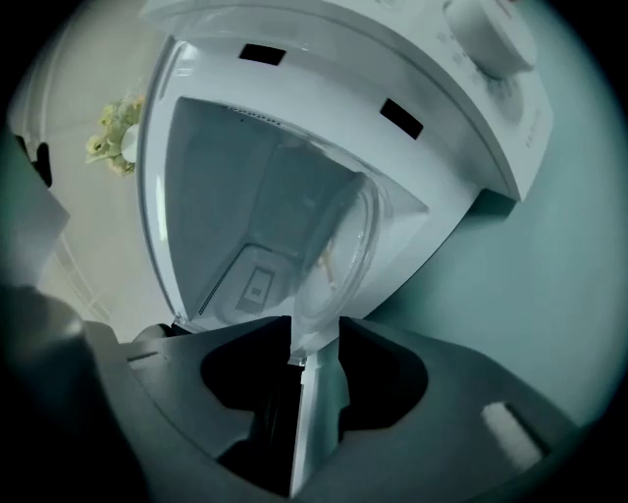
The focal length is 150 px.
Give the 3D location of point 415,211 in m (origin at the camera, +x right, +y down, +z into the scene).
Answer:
(0.067, -0.023, 0.087)

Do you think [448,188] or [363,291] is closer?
[448,188]

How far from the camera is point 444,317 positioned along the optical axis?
0.265 feet

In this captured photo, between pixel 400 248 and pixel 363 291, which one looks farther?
pixel 363 291

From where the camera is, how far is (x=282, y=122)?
6.2 cm

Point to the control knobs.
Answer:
(482,28)

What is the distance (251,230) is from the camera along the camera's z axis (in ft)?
1.249

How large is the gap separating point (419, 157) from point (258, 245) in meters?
0.404

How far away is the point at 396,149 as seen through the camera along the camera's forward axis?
0.211ft

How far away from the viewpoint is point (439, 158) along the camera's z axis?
0.208 feet

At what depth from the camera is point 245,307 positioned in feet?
0.899

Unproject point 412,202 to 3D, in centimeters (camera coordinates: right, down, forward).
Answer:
(6.5, -2.8, 8.6)

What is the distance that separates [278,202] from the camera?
347mm

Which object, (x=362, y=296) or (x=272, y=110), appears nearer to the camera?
(x=272, y=110)

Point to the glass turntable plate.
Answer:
(339, 256)

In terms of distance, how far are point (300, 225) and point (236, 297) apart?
22.5 cm

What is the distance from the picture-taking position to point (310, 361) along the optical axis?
22.0cm

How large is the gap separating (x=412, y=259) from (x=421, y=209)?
40mm

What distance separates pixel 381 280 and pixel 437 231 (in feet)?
0.191
